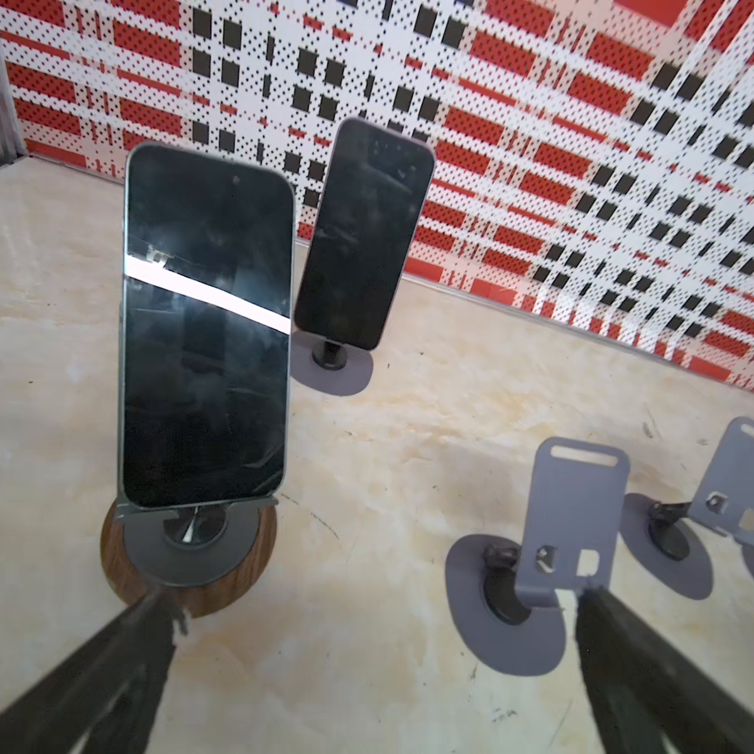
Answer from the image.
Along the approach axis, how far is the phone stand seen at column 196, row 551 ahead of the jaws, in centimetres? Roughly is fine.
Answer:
Something like 11 centimetres.
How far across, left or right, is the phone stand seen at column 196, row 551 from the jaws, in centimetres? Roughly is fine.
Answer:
My estimate is 10 centimetres to the left.
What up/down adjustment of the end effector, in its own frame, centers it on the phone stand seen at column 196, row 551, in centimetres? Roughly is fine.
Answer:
Shift 10 centimetres down.
